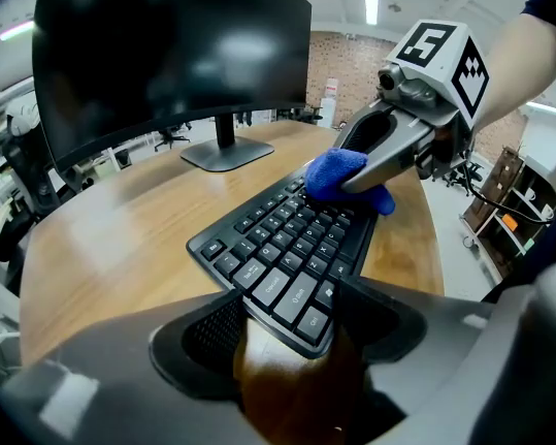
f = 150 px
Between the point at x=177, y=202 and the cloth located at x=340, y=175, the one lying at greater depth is the point at x=177, y=202.
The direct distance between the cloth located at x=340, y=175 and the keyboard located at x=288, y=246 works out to 8.0 centimeters.
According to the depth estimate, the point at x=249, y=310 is 10.3 centimeters from the camera.
